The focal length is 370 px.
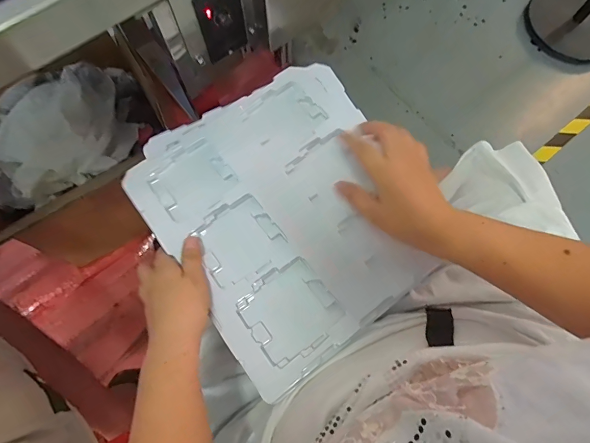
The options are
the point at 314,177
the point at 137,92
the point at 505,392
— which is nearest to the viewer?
the point at 505,392

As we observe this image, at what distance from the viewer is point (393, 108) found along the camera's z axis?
1.172 meters

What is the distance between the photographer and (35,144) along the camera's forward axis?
0.733m

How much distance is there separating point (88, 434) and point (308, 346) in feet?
1.004

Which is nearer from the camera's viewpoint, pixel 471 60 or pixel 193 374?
pixel 193 374

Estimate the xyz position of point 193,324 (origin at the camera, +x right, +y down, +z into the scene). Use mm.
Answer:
(-92, 94, 338)

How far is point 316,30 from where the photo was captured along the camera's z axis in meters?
1.219

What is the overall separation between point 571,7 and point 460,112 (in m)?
0.580

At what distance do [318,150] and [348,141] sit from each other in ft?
0.242

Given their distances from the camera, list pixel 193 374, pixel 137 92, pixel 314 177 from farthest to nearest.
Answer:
pixel 137 92 → pixel 314 177 → pixel 193 374

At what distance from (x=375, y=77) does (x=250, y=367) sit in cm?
108.7

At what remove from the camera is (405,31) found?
124.8 cm

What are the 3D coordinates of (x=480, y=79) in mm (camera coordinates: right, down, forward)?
(621, -474, 1201)

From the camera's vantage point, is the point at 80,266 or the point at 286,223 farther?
the point at 80,266

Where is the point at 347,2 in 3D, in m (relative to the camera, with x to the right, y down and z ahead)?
(0.177, -0.730, 1.221)

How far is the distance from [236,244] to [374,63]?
102.3 centimetres

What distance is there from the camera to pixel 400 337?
33.2 cm

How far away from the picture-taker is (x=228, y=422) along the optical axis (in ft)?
1.402

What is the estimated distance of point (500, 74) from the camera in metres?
1.208

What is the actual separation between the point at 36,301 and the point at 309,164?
0.819 meters

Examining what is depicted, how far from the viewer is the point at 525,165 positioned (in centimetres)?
54.2

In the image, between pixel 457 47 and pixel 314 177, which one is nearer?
pixel 314 177

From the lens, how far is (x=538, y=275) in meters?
0.302
